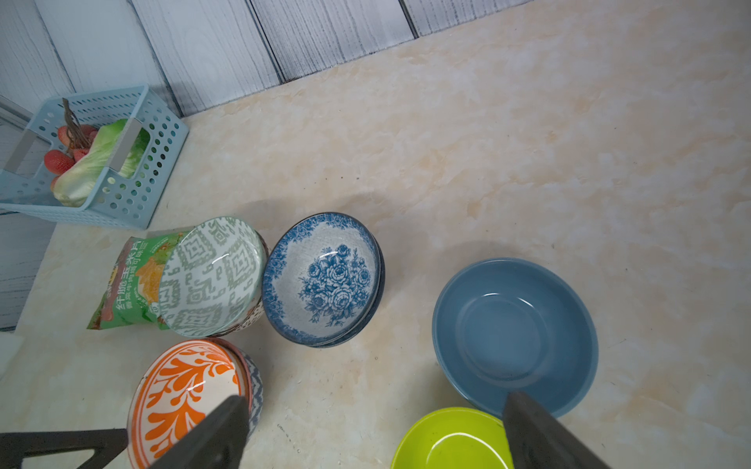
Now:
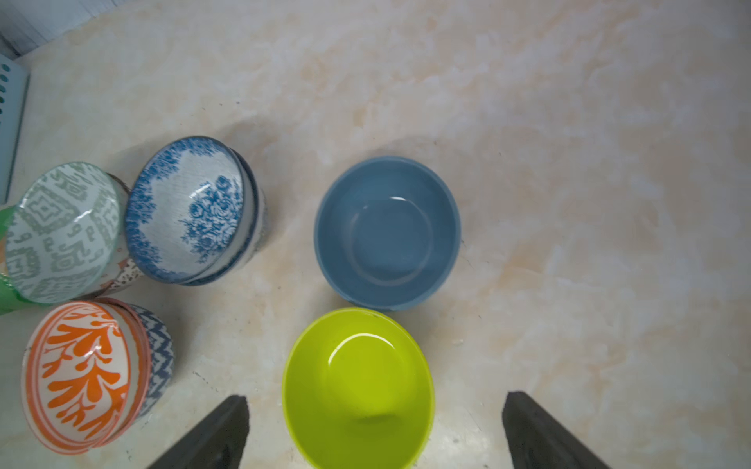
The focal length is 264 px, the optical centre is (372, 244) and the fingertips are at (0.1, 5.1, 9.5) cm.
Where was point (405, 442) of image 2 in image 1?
out of view
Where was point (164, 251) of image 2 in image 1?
[286, 306]
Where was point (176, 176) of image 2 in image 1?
[307, 240]
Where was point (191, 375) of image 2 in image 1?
[275, 428]
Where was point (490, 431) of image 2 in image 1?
out of view
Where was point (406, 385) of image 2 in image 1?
out of view
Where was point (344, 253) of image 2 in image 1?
[456, 342]
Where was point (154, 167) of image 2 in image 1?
[294, 232]
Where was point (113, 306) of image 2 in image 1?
[225, 348]
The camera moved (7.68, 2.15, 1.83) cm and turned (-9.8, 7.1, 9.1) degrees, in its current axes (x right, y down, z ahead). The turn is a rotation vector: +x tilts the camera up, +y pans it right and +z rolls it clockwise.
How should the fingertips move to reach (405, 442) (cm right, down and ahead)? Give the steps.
Same point in image 1: out of view, so can't triangulate
Estimated depth ~ 19.2 cm
Right of the camera ~ 2.4 cm
Down from the camera ~ 13.4 cm
Offset = (right, down, depth) - fingertips = (2.4, 13.4, 19.2) - (0.1, 5.1, 9.5) = (2.3, 8.3, 9.7) cm
Between the fingers? no
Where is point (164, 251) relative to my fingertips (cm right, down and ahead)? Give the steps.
Same point in image 1: (286, 306)
Lens distortion: small
Corrected for the turn = (286, 306) rotated by (9.8, -7.1, -9.1) degrees = (259, 277)
Parallax in x = 259 - 164 = 95 px
Pixels from centre = 259 - 372 = -113 px
Depth = (focal length * move right - pixels from centre * move ahead) / parallax = (264 * 7.68 - (-113) * 1.83) / 95 = (2027.52 - (-206.79)) / 95 = 2234.31 / 95 = 23.5 cm
Right of the camera = (x - centre x) * depth / focal length = (164 - 372) * 23.5 / 264 = -18.5 cm
Down from the camera = (y - centre y) * depth / focal length = (251 - 244) * 23.5 / 264 = 0.6 cm
Offset = (right, down, depth) - fingertips = (-18.5, 0.6, 23.5) - (0.1, 5.1, 9.5) = (-18.6, -4.5, 14.0) cm
Between the fingers? no
